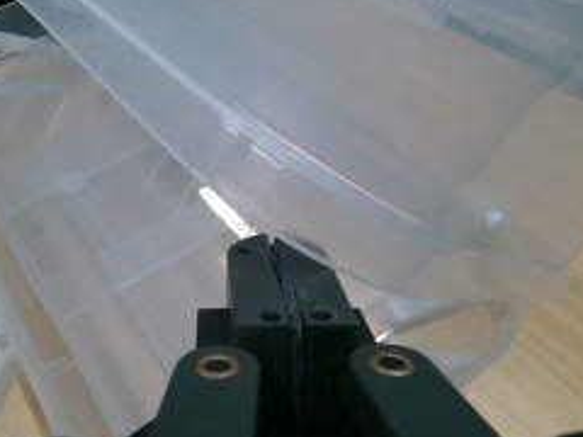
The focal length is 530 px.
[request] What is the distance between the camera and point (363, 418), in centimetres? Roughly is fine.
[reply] around 7 centimetres
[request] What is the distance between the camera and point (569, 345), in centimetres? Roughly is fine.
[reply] around 33 centimetres
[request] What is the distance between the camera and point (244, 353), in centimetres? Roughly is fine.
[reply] around 7 centimetres
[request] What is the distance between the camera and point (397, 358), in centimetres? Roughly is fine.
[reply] around 7 centimetres
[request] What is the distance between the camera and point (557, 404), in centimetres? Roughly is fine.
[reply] around 30 centimetres
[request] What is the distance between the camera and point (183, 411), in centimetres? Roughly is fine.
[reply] around 6 centimetres
